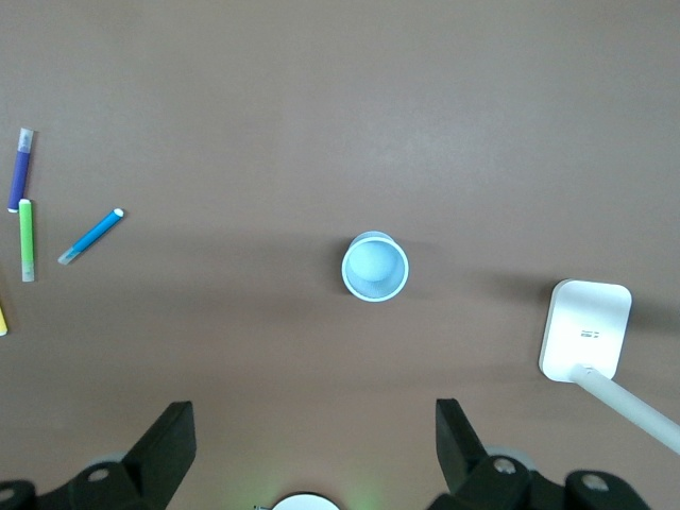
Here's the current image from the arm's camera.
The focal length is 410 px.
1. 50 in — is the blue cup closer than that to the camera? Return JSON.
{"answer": true}
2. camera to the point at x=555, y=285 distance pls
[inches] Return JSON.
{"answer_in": 25.8}
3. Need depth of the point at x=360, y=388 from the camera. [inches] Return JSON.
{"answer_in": 27.2}
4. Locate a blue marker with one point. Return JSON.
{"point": [91, 237]}
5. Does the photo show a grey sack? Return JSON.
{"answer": false}
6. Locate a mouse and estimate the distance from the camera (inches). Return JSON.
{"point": null, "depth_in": null}
